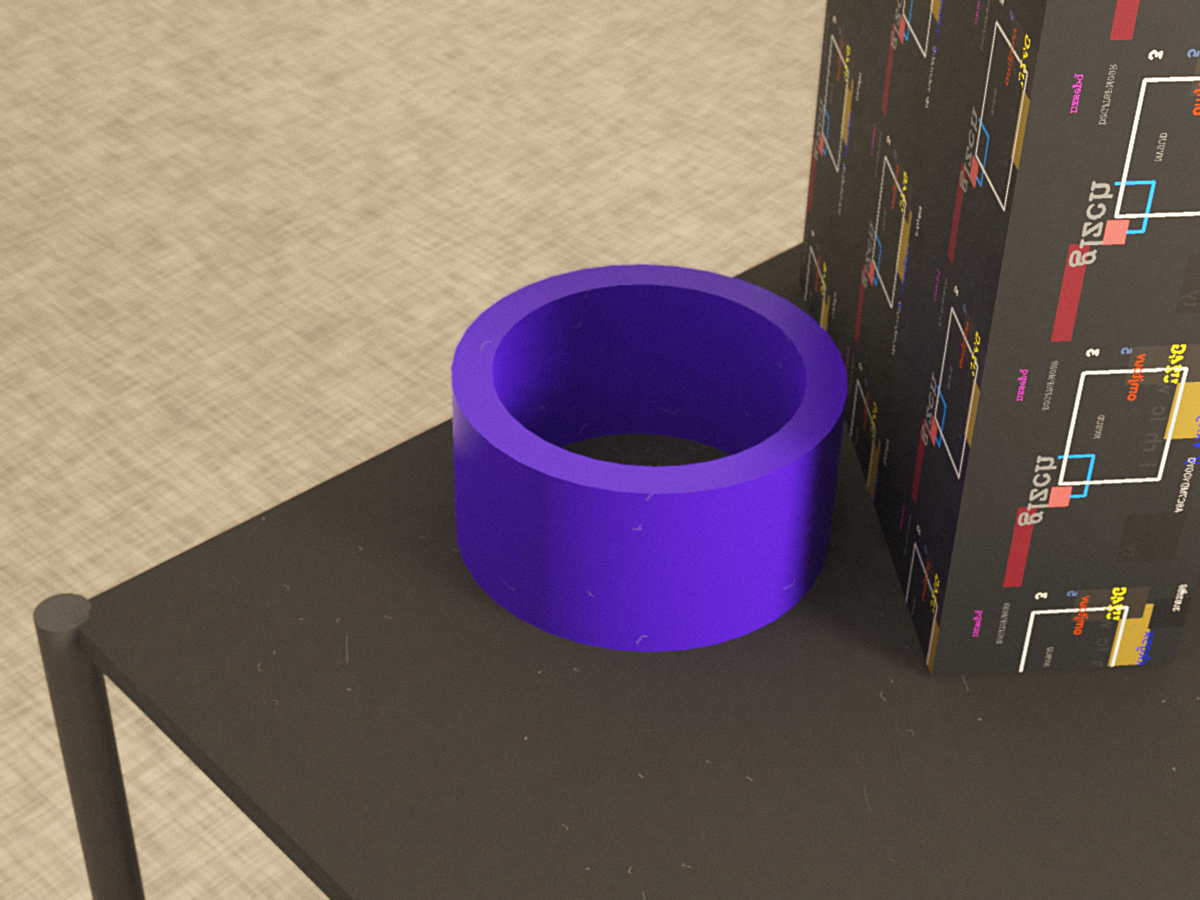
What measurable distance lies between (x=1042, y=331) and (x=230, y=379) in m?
0.745

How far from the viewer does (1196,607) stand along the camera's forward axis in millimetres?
480

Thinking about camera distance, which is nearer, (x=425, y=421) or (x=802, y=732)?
(x=802, y=732)

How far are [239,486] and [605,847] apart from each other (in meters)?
0.625

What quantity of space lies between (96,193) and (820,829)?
93.0cm

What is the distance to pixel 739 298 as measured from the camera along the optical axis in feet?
1.632

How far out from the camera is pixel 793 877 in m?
0.410

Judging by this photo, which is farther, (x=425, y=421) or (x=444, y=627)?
(x=425, y=421)

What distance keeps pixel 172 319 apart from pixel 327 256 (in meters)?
0.108

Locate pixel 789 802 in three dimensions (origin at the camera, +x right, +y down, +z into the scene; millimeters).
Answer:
(41, 77, 426)

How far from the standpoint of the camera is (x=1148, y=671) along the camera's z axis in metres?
0.461

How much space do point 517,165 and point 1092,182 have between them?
0.923 meters

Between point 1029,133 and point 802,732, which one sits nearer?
point 1029,133

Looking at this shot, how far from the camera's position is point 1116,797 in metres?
0.430

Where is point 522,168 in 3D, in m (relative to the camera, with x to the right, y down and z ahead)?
(-0.051, -0.184, 1.277)

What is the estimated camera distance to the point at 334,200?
1239 mm

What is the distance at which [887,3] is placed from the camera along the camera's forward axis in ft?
1.541

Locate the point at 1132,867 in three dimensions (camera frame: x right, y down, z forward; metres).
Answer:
(0.113, 0.088, 0.414)

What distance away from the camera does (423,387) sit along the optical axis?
3.546 feet

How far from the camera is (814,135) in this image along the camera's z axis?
1.837 feet

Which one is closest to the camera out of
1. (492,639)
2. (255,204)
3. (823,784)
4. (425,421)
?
(823,784)

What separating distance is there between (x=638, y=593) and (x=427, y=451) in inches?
3.76

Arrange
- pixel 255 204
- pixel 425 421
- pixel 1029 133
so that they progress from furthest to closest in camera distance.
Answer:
1. pixel 255 204
2. pixel 425 421
3. pixel 1029 133
